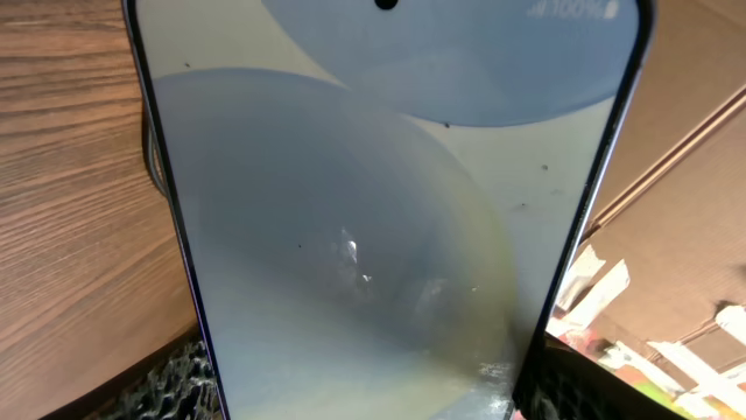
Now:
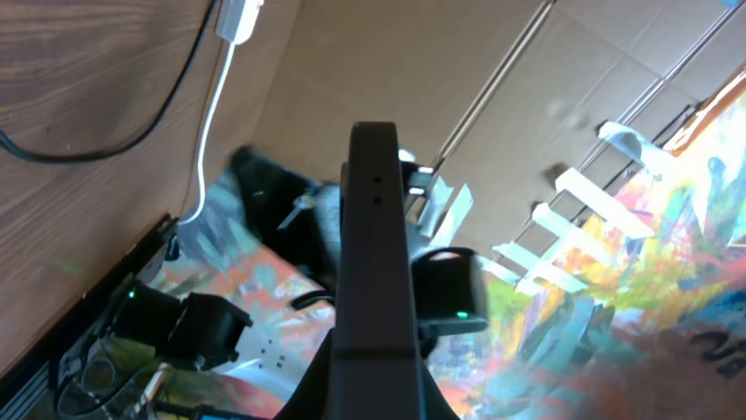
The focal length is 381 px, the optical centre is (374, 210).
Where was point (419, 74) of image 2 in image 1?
hidden
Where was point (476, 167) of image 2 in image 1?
[641, 243]
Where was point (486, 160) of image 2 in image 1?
[657, 237]
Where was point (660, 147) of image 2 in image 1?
out of view
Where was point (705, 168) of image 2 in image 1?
out of view
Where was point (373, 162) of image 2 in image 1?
moved
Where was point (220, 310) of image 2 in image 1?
moved
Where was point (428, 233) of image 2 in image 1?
[564, 306]
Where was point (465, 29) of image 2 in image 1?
[654, 82]
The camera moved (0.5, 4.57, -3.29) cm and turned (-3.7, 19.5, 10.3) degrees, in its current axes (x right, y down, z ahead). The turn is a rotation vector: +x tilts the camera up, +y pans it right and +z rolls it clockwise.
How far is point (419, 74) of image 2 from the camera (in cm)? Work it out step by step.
In image 1: hidden, so can't triangulate
Depth by eye: about 82.9 cm
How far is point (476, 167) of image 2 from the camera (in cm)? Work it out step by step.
In image 1: (641, 243)
Lens distortion: small
Without the rotation = (641, 243) rotated by (3.7, -19.5, -10.3) degrees = (480, 185)
Disparity in y = 185 - 167 = 18 px
Pixels from centre = 185 - 210 = -25 px
Depth = (focal length * move down - pixels from centre * move ahead) / disparity = (381 * 4.57 - (-25) * (-3.29)) / 18 = (1741.17 - 82.25) / 18 = 1658.92 / 18 = 92.2 cm
